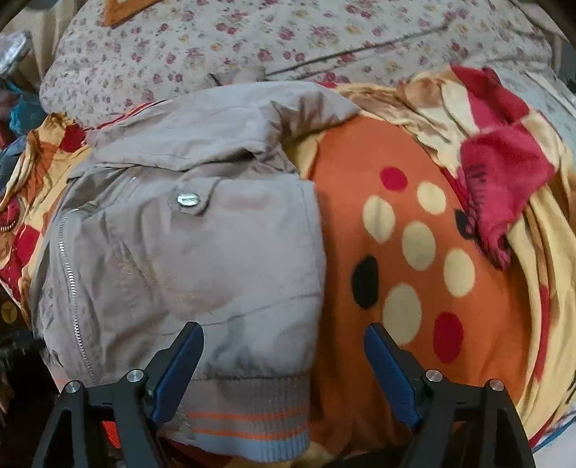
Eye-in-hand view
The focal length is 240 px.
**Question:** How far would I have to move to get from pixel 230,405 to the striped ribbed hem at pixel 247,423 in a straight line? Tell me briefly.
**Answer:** About 0.6 in.

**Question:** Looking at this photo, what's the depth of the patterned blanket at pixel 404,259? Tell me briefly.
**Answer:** About 6.4 in.

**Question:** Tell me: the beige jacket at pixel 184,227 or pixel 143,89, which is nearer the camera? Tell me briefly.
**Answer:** That's the beige jacket at pixel 184,227.

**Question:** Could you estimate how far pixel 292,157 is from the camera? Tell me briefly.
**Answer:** 8.7 in from the camera.

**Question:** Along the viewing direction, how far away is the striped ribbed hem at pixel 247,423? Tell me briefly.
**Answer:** Approximately 3.8 in.

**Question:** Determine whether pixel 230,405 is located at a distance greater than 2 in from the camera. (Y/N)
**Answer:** Y.

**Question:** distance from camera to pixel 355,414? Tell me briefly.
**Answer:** 4.5 in from the camera.

